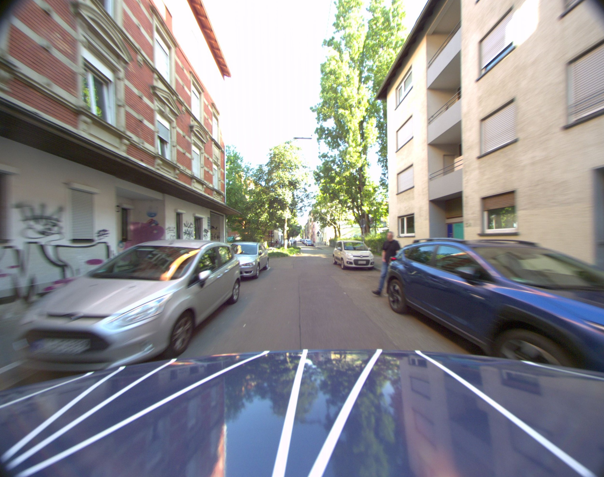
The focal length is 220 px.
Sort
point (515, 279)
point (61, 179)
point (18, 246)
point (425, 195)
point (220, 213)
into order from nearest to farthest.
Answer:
1. point (515, 279)
2. point (18, 246)
3. point (61, 179)
4. point (425, 195)
5. point (220, 213)

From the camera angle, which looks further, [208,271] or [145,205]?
[145,205]

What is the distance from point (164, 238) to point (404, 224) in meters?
14.1

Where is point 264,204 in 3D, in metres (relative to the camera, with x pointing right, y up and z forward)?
(-3.70, 3.41, 22.11)

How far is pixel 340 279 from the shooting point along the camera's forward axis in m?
8.73

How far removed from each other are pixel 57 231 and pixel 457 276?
8413 millimetres

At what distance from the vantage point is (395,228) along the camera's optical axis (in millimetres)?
14307

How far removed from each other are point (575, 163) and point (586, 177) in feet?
1.37

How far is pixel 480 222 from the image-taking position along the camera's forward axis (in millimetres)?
7654

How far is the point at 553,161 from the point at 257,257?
31.4 ft

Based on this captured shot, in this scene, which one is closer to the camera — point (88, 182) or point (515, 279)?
point (515, 279)

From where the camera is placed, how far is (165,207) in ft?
30.6

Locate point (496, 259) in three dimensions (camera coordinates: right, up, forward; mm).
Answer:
(2679, -288, 2958)

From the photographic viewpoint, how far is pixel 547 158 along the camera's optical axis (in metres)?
5.56

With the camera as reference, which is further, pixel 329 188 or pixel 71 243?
pixel 329 188

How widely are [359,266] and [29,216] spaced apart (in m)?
10.6

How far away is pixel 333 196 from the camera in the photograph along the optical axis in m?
27.3

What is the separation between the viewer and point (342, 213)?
40924mm

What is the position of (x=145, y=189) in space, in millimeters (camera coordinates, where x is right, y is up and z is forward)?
(-5473, 1724, 7766)

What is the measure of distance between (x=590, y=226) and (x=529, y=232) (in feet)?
4.22

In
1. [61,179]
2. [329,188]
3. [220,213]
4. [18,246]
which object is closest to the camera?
[18,246]

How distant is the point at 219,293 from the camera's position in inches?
175

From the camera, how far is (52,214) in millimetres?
5057
